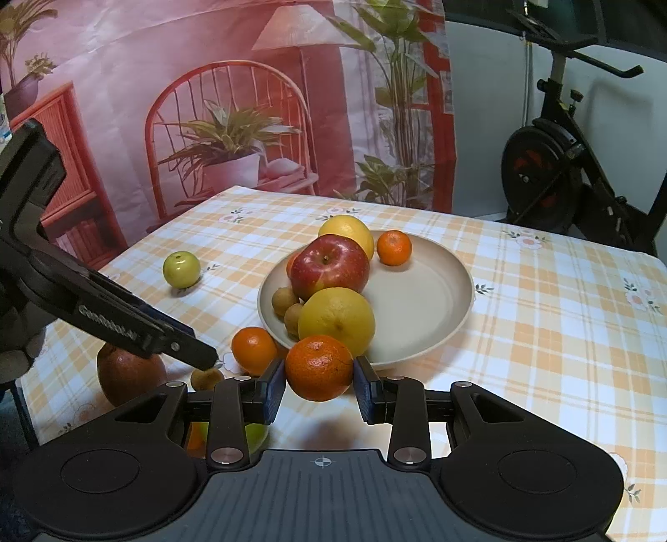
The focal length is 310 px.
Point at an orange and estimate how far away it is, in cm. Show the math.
Pixel: (318, 367)
Edge pixels: (317, 401), (320, 335)
Span in pixels = sqrt((320 - 317)^2 + (401 - 335)^2) = 66 px
True span ≈ 3.0 cm
Distance = focal length * true span / span in pixels = 310 * 3.0 / 66 = 14.1 cm
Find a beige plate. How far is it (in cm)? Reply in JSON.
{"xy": [429, 287], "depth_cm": 29.1}
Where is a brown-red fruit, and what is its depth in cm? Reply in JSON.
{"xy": [129, 370], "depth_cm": 19.7}
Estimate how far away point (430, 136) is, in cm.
84.0
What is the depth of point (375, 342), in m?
0.249
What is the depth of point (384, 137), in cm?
80.2
